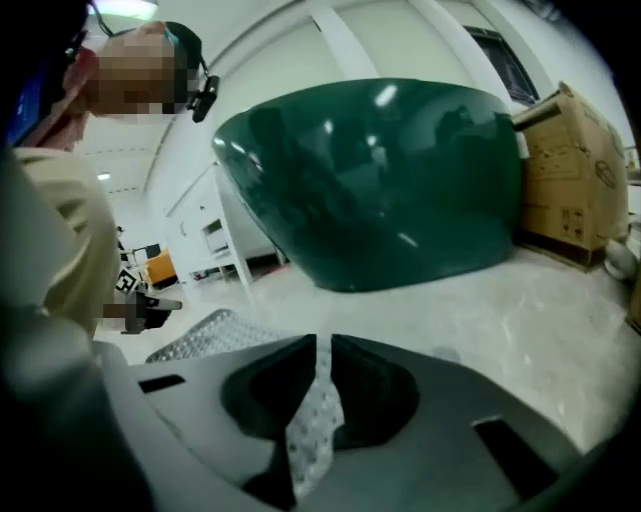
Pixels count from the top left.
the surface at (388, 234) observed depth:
14.1 in
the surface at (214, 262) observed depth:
36.7 in
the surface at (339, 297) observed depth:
18.7 in
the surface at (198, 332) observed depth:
16.4 in
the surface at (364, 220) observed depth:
14.0 in
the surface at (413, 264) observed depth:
15.2 in
